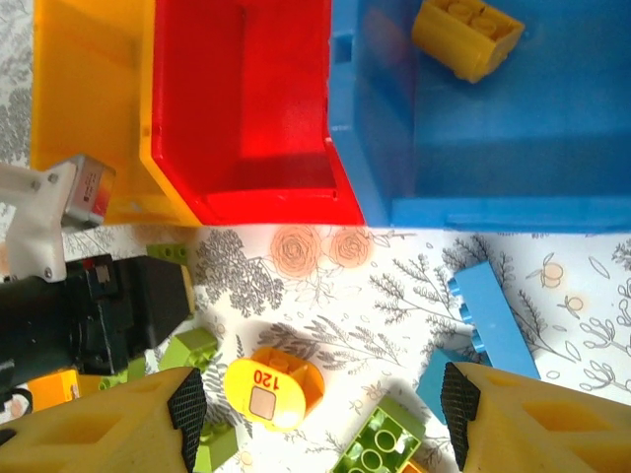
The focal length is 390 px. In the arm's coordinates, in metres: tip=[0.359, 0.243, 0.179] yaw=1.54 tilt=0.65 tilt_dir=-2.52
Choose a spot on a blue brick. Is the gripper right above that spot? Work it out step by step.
Blue brick: at (485, 309)
Where the gripper would land: (429, 308)
Offset right in the image ≈ 0.033 m
Offset up in the image ≈ 0.004 m
Image right, in the arm's axes = (cos(yaw), sin(yaw)) = (cos(1.54), sin(1.54)) = (0.031, 1.000)
Image up, in the arm's axes = (-sin(yaw), cos(yaw)) = (-1.000, 0.031)
Move = offset right · image right + offset up · image up = 0.033 · (0.031, 1.000) + 0.004 · (-1.000, 0.031) = (-0.003, 0.033) m
New position = tip + move = (0.359, 0.243) + (-0.003, 0.033) = (0.356, 0.276) m
Distance to move = √((-0.003)² + 0.033²) = 0.033 m
Lined up (within 0.02 m)? 0.033 ≥ 0.02, so no
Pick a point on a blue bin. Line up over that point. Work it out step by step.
Blue bin: at (523, 150)
Where the gripper would land: (429, 308)
Offset right in the image ≈ 0.056 m
Offset up in the image ≈ 0.092 m
Image right, in the arm's axes = (cos(yaw), sin(yaw)) = (cos(1.54), sin(1.54)) = (0.031, 1.000)
Image up, in the arm's axes = (-sin(yaw), cos(yaw)) = (-1.000, 0.031)
Move = offset right · image right + offset up · image up = 0.056 · (0.031, 1.000) + 0.092 · (-1.000, 0.031) = (-0.090, 0.059) m
New position = tip + move = (0.359, 0.243) + (-0.090, 0.059) = (0.269, 0.302) m
Distance to move = √((-0.090)² + 0.059²) = 0.108 m
Lined up already (within 0.02 m)? 0.108 ≥ 0.02, so no
